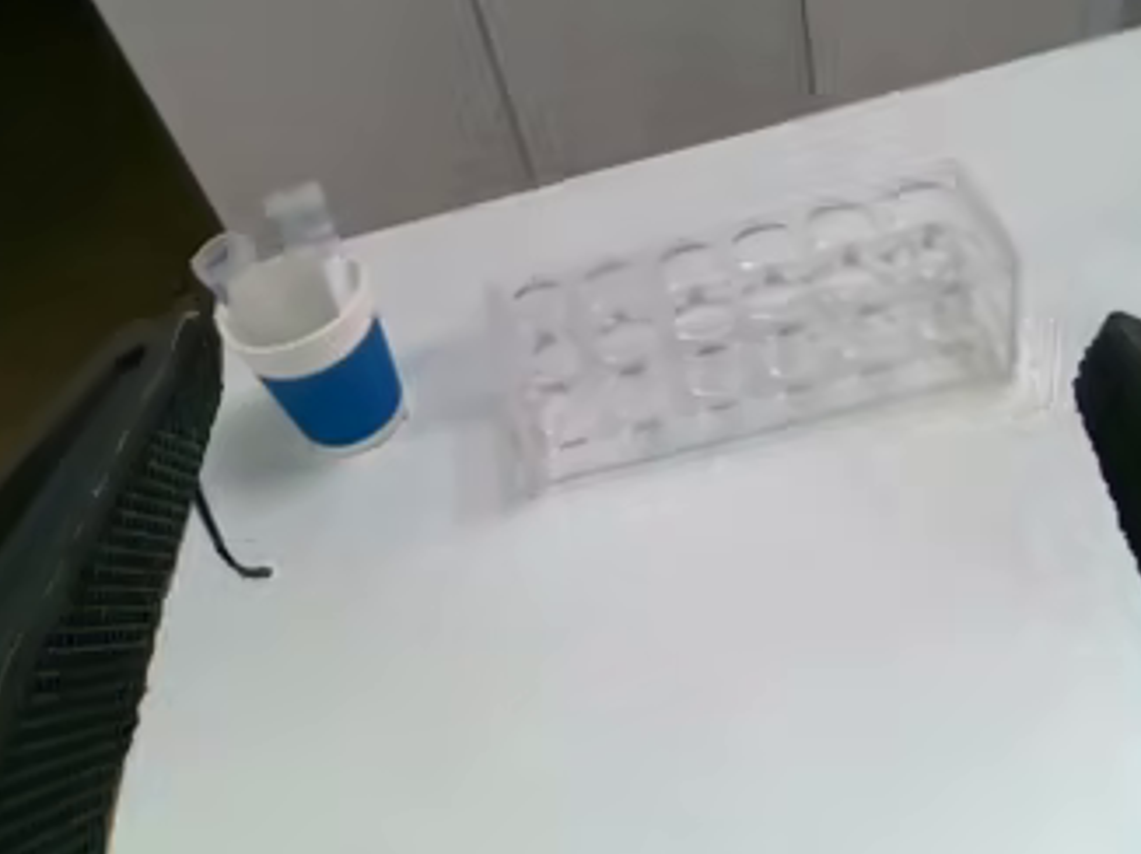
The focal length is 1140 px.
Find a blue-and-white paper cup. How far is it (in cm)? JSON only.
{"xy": [302, 337], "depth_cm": 56.2}
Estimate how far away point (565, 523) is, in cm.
53.8
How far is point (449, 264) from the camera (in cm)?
69.5
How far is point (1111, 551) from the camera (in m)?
0.46
